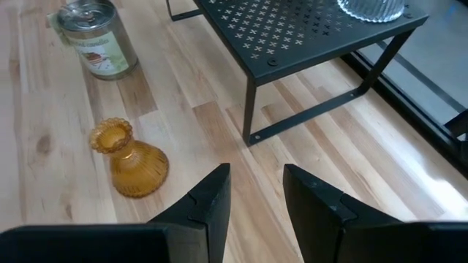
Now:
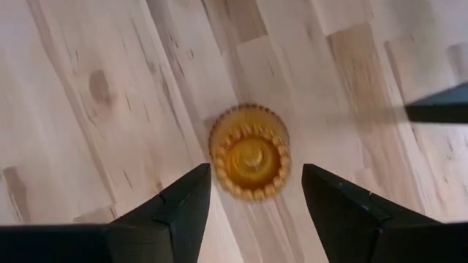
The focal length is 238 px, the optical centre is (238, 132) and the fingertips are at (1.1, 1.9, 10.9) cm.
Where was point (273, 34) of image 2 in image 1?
[161, 109]
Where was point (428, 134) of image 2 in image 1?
[261, 153]
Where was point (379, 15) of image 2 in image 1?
[221, 96]
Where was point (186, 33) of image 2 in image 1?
[109, 113]
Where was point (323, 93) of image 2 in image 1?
[191, 136]
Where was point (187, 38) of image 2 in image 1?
[109, 115]
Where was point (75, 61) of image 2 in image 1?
[32, 132]
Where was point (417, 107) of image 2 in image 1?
[250, 138]
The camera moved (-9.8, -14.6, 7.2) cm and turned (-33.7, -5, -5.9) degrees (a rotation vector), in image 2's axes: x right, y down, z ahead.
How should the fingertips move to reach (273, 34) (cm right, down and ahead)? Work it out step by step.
Match in image 1: (161, 109)
Lens distortion: small
With the camera's turn undone = (161, 109) rotated by (33.7, 5, 5.9) degrees = (177, -69)
Disparity in y = -69 - 34 = -103 px
Pixels from centre = -69 - 132 = -201 px
Depth = (focal length × move down - pixels from centre × move ahead) / disparity = (238 × (-14.6) - (-201) × 7.2) / (-103) = (-3474.8 - (-1447.2)) / (-103) = -2027.6 / (-103) = 19.7 cm
Right of the camera = (x - centre x) × depth / focal length = (273 - 238) × 19.7 / 238 = 2.9 cm
Down from the camera = (y - centre y) × depth / focal length = (34 - 132) × 19.7 / 238 = -8.1 cm
From the fingertips = (right, down, depth) - fingertips = (2.9, -8.1, 19.7) - (1.1, 1.9, 10.9) = (1.8, -10.0, 8.8) cm
If I closed now, would that point be between the fingertips? no
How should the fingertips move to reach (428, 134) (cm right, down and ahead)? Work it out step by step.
Match in image 1: (261, 153)
Lens distortion: small
With the camera's turn undone = (261, 153) rotated by (33.7, 5, 5.9) degrees = (293, 5)
Disparity in x = 293 - 428 = -135 px
Pixels from centre = 293 - 238 = 55 px
Depth = (focal length × move right - pixels from centre × move ahead) / disparity = (238 × (-9.8) - 55 × 7.2) / (-135) = (-2332.4 - 396) / (-135) = -2728.4 / (-135) = 20.2 cm
Right of the camera ≈ 16.3 cm
Down from the camera ≈ 0.2 cm
From the fingertips = (right, down, depth) - fingertips = (16.3, 0.2, 20.2) - (1.1, 1.9, 10.9) = (15.2, -1.7, 9.3) cm
If I closed now, would that point be between the fingertips? no
